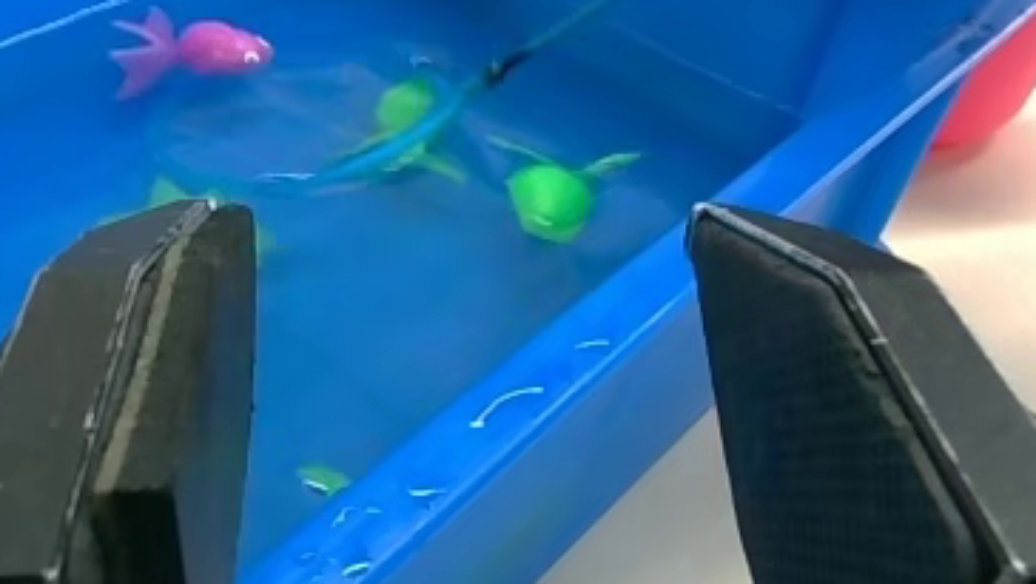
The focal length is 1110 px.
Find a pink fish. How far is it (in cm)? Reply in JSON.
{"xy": [214, 49], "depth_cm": 28.9}
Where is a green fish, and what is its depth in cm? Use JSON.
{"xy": [556, 197], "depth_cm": 26.0}
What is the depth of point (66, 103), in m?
0.27
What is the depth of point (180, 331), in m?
0.07
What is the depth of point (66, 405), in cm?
6.3
